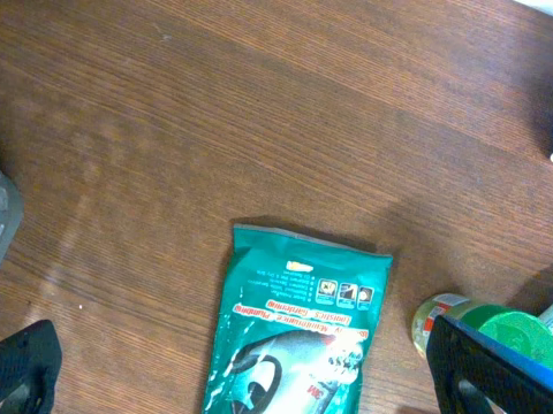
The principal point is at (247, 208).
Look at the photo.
(1) What move, in cm along the camera axes (x right, y up, z backward), would bring the gripper's fingertips exactly to the green-lidded jar?
Solution: [18.0, -4.7, -16.1]
(2) How many cm is the green packet from the camera along each axis? The axes are x right, y up, z backward; give signed x, y, z.
Solution: [4.9, -6.3, -31.2]
